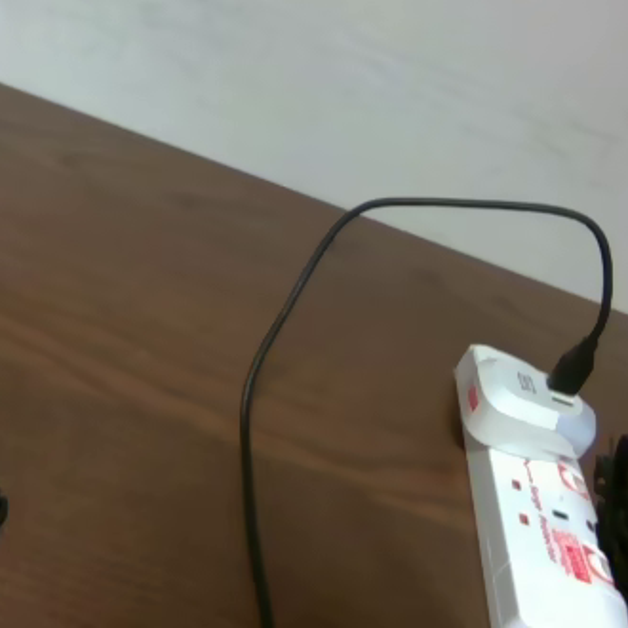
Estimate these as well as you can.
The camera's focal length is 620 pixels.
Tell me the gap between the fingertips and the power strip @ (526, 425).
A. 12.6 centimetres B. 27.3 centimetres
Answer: B.
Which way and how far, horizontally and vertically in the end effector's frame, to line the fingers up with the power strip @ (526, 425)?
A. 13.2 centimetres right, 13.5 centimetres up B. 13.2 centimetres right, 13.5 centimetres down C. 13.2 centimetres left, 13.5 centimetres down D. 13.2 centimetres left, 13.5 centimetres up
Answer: B.
